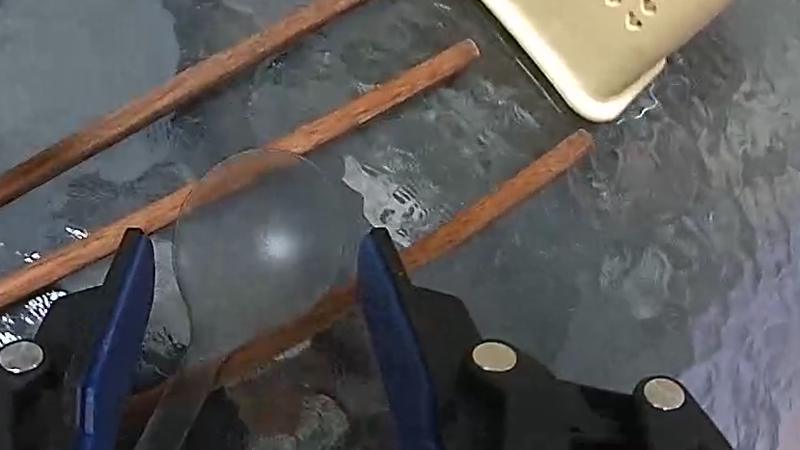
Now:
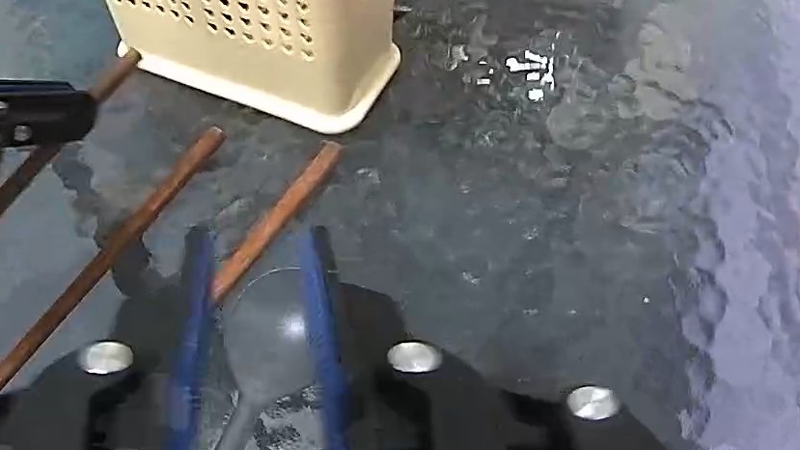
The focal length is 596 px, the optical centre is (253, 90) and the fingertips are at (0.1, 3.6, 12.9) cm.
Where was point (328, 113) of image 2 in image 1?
[590, 92]
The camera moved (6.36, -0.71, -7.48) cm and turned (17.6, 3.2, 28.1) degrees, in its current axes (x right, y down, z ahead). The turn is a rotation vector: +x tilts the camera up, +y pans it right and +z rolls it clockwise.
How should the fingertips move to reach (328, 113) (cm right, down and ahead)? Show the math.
Same point in image 1: (590, 92)
Lens distortion: too large to triangulate
Estimated depth ≈ 24.0 cm
Right of the camera = (x - centre x) · depth / focal length = (328 - 253) · 24.0 / 596 = 3.0 cm
Down from the camera = (y - centre y) · depth / focal length = (113 - 90) · 24.0 / 596 = 0.9 cm
Offset = (right, down, depth) - fingertips = (3.0, 0.9, 24.0) - (0.1, 3.6, 12.9) = (2.9, -2.7, 11.1) cm
Between the fingers? no
